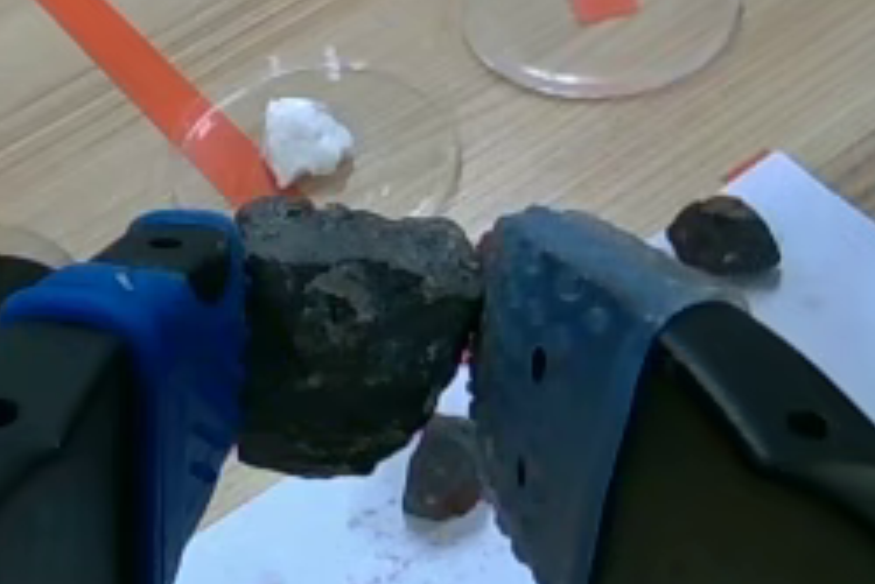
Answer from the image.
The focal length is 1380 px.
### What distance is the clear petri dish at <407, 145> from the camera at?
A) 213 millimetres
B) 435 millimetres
B

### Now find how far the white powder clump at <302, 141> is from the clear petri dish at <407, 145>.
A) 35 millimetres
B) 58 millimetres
A

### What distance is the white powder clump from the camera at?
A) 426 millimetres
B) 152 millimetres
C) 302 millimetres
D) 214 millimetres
A

